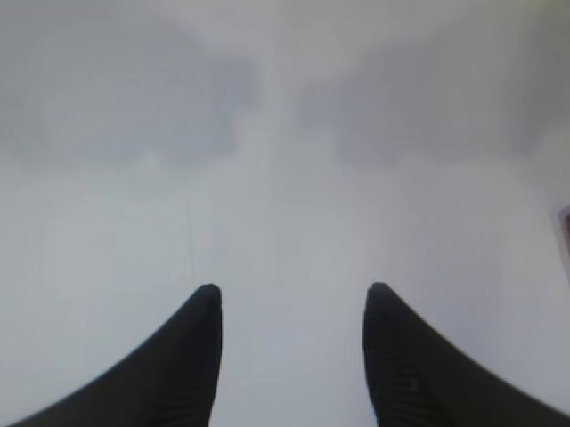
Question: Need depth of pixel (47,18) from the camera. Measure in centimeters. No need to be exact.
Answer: 20 centimeters

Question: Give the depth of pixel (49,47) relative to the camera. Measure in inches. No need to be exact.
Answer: 8 inches

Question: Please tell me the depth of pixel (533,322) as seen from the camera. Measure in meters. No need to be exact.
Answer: 0.26 meters

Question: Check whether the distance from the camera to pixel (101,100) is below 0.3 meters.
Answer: yes

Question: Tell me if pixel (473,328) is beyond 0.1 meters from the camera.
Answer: yes

